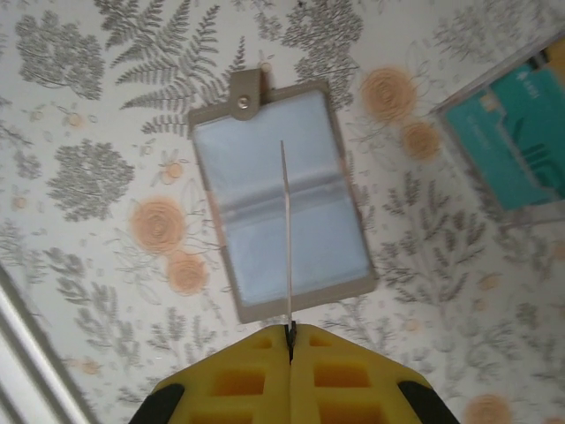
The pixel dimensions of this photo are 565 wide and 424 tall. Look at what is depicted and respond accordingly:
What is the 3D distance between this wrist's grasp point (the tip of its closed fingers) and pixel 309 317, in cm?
17.2

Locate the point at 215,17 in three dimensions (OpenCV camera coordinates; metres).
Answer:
(-0.050, -0.141, 0.248)

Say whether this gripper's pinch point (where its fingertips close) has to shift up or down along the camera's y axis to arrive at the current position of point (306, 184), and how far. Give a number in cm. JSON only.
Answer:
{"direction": "up", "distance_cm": 5.5}

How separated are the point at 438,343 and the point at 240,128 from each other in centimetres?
21.8

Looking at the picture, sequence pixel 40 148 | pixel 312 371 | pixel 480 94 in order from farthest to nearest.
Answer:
1. pixel 40 148
2. pixel 480 94
3. pixel 312 371

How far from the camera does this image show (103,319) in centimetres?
25.4

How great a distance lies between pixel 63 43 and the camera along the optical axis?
24.5 centimetres

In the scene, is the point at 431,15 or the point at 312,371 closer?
the point at 312,371

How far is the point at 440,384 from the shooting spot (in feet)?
0.863

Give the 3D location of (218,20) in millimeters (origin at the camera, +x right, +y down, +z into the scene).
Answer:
(-48, -138, 248)

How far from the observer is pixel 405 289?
0.259 metres

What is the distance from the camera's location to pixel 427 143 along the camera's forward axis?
0.256 meters

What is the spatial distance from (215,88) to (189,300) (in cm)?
15.7

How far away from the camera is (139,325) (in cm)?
25.5

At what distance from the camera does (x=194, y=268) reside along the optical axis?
0.835 feet

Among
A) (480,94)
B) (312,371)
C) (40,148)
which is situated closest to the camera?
(312,371)

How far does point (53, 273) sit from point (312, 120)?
22.0 centimetres

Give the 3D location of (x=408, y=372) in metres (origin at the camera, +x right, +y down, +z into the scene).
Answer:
(0.024, 0.031, 0.066)

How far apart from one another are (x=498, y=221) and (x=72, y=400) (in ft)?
1.133

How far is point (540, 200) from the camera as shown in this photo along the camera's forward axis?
237 millimetres

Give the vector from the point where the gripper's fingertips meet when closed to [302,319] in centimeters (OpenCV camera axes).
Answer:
(1.2, 4.5, 16.5)

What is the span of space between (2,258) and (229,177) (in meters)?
0.178

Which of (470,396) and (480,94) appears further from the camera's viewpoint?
(470,396)

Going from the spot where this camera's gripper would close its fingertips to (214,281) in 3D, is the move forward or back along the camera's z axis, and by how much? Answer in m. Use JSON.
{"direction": "forward", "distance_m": 0.162}

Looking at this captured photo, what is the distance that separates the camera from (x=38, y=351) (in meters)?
0.249

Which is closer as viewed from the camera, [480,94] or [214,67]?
[480,94]

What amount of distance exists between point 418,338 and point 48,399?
27.8 centimetres
